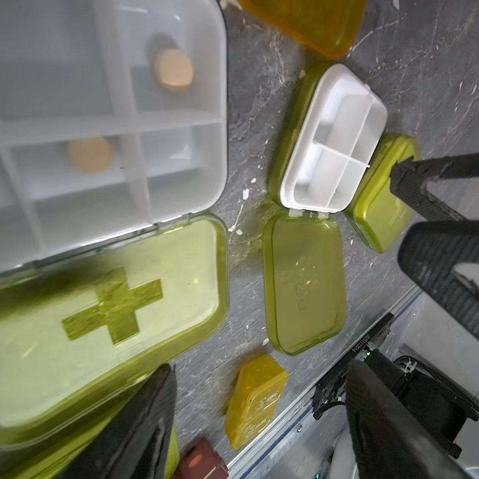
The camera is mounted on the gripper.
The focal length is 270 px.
Q: In a horizontally flipped print of this photo, which half, left or right, should you tell a friend to check for the part of the white four-cell tray at (4,78)?
A) right
B) left
A: A
Q: If the goal is to get the yellow-green lid at (28,348) nearer the photo's vertical midline, should I tap its left or right side?
A) left
B) right
A: A
Q: Suppose the image is cut in two down the middle and only the right piece is saved. Is the yellow-green lid at (28,348) in the saved piece?
A) yes
B) no
A: B
